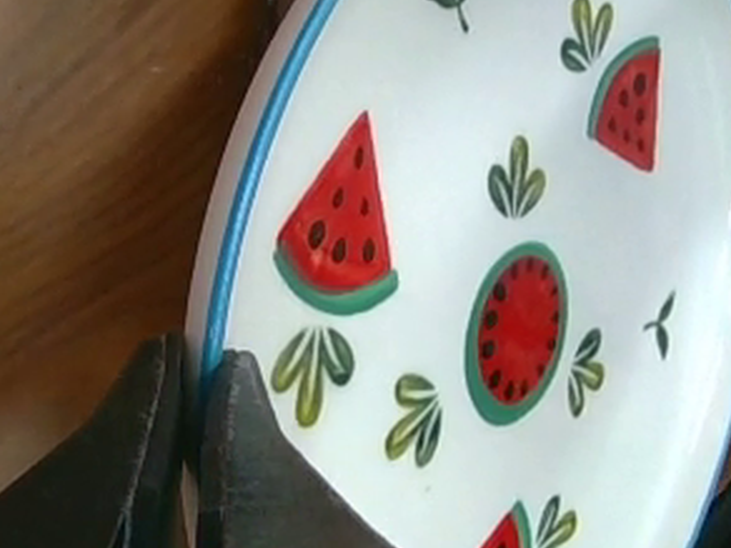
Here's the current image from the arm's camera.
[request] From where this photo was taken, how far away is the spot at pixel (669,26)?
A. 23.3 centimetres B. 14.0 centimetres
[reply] A
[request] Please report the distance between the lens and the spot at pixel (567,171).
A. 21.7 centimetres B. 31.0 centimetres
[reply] A
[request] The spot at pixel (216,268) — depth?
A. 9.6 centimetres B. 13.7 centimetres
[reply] B
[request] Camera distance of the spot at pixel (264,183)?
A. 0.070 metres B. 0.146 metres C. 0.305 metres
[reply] B
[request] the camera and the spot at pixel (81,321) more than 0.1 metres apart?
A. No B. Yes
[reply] B
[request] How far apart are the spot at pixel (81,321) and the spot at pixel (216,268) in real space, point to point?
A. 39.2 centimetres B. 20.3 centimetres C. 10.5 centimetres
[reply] C
